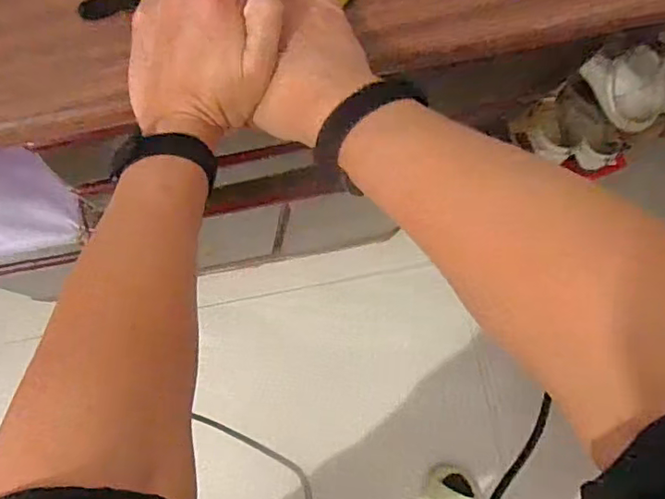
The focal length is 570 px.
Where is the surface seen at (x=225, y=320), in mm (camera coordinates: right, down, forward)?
(-251, 164, 1258)

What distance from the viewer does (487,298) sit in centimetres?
29.1

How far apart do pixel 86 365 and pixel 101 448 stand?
0.04 metres

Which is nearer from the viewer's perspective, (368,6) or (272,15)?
(272,15)

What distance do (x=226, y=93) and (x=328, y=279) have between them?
0.94 m

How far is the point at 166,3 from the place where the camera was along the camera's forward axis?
39.4 centimetres

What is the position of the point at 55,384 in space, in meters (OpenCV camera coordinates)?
(-0.118, 0.058, 0.221)

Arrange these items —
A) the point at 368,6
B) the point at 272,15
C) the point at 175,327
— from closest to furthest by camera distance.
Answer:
1. the point at 175,327
2. the point at 272,15
3. the point at 368,6

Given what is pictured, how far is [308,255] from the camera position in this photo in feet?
4.27

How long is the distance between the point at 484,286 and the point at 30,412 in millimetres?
215

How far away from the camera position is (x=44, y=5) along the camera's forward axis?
16.35 inches

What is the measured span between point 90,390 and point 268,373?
1.07 metres

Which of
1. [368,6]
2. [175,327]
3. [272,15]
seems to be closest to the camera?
[175,327]

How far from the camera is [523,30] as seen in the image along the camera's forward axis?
48.0cm

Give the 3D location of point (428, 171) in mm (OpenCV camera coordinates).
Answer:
(47, -40, 333)

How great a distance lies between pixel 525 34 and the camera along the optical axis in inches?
19.03

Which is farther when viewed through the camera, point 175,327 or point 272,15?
point 272,15

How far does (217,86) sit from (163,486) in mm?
257

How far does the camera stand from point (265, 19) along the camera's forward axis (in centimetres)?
38.2

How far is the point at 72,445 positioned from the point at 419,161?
9.14 inches

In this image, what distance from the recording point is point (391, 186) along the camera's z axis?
0.34 m

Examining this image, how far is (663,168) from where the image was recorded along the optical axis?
1.58 meters
